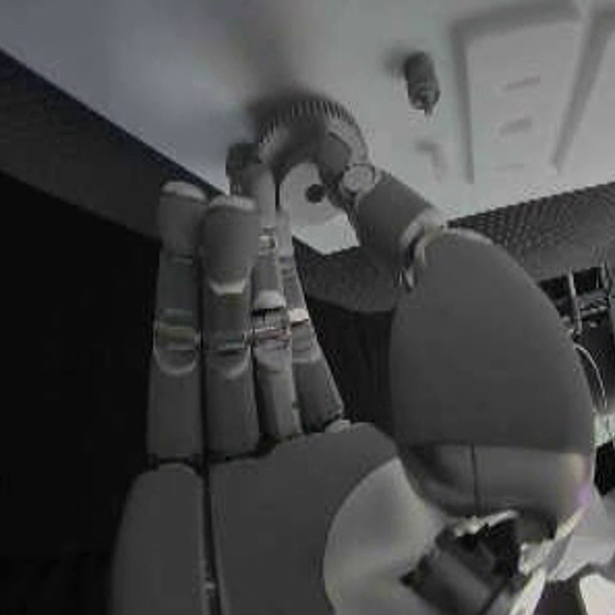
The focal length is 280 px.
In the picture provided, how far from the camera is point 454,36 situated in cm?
7.5

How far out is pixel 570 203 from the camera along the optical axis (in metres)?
0.184

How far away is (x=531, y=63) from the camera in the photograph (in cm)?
7.2

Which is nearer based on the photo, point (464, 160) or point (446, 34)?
point (446, 34)

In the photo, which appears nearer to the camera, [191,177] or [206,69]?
[206,69]

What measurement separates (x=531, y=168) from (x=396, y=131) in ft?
0.356

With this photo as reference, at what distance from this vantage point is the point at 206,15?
75 mm

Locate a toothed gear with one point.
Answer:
(303, 148)

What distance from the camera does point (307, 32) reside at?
0.272 ft

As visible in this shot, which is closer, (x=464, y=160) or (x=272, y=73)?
(x=272, y=73)

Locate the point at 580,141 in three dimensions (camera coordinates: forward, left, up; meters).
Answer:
(0.106, -0.172, 0.081)

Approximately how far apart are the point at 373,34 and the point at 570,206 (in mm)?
262

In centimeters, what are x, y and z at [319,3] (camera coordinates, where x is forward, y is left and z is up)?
(7.2, -0.1, 8.3)

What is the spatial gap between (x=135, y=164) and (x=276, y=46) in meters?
0.122

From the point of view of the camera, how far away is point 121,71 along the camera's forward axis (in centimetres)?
9.0

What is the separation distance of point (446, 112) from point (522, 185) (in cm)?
11.0

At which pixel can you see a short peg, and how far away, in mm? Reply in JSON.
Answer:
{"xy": [423, 81], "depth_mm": 86}

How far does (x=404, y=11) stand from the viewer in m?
0.071

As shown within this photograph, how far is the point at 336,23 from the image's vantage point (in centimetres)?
7.9
